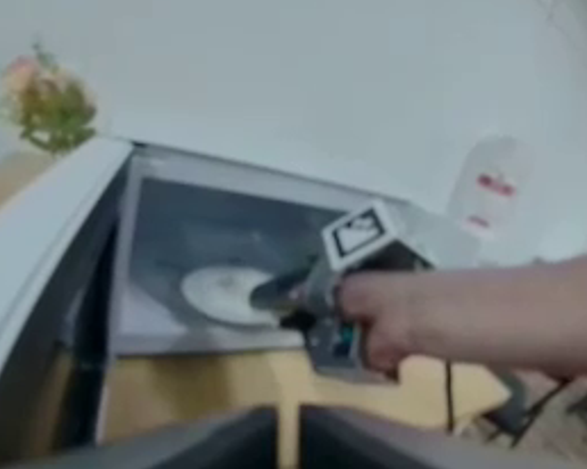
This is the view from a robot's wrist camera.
4 metres: is the spot at (x=563, y=87) farther than that from the camera? Answer: No.
Point to a small plant. If something is missing from the image, reply "unknown". Answer: (x=44, y=99)
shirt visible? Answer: No.
